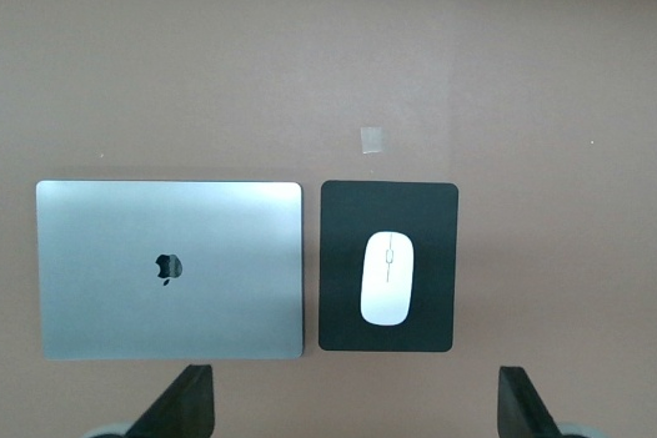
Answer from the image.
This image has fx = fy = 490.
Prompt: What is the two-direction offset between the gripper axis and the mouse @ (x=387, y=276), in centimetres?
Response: Right: 1.0 cm, down: 7.1 cm

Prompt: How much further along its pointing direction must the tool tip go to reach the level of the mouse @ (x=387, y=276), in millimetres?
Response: 410 mm

